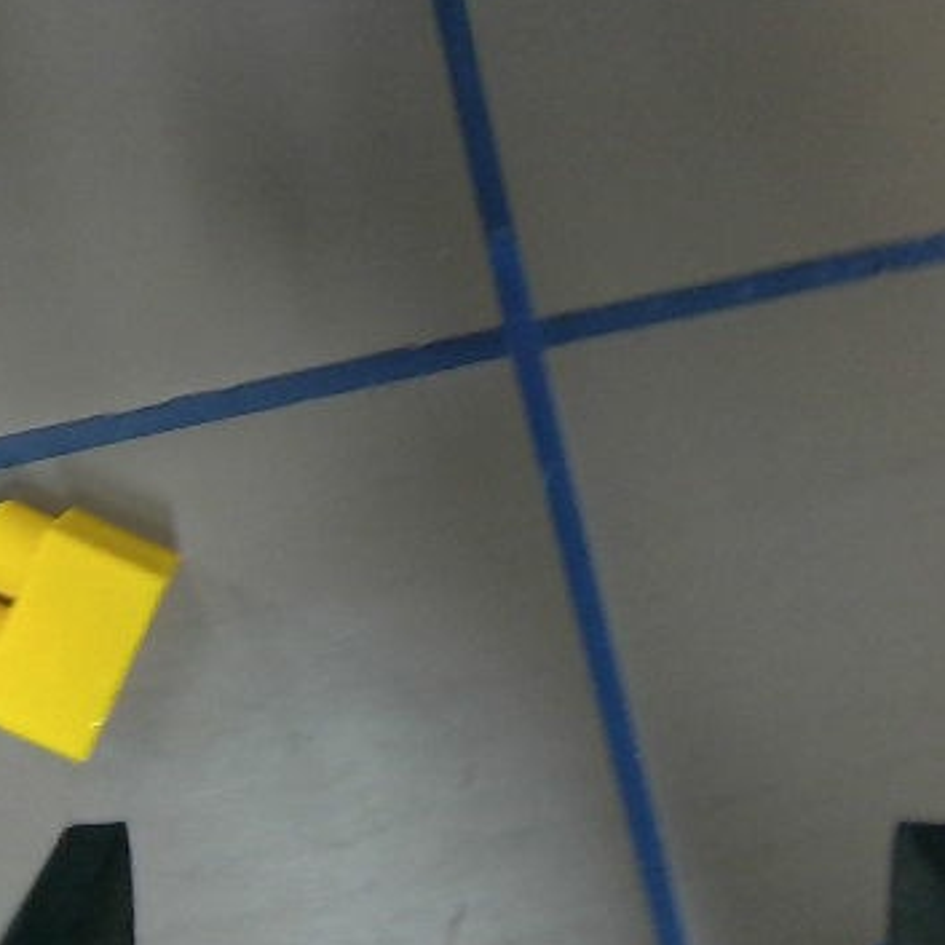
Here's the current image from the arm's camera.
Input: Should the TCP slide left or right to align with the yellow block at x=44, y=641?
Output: Left
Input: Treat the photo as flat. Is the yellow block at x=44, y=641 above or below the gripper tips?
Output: Above
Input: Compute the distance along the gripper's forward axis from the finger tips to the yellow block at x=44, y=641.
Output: 203 mm
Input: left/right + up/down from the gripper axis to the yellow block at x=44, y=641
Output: 124 mm to the left / 36 mm down
